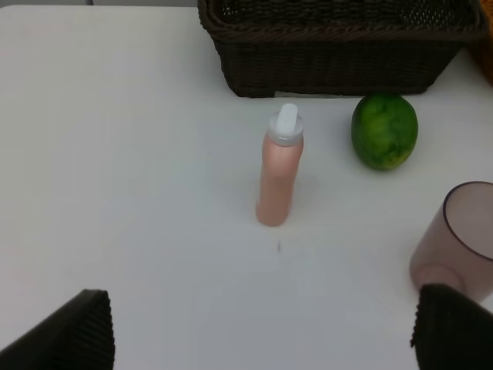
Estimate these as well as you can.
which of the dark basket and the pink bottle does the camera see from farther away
That's the dark basket.
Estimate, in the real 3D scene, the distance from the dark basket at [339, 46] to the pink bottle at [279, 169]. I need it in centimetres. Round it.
The distance is about 18 cm.
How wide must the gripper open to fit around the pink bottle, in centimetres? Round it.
Something like 3 cm.
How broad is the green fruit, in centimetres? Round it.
Just about 6 cm.
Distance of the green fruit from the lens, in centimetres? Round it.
About 44 cm.
